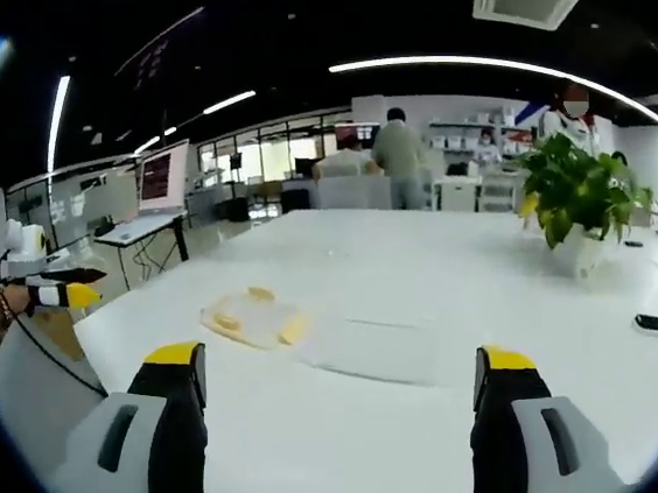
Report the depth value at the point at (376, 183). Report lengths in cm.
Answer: 146.5 cm.
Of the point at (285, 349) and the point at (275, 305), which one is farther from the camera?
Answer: The point at (275, 305).
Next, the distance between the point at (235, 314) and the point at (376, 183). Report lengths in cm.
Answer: 125.9 cm.
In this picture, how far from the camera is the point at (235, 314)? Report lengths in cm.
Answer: 40.8 cm.
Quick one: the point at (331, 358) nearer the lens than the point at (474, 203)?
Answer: Yep.
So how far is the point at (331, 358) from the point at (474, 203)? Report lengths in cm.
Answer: 294.8 cm.
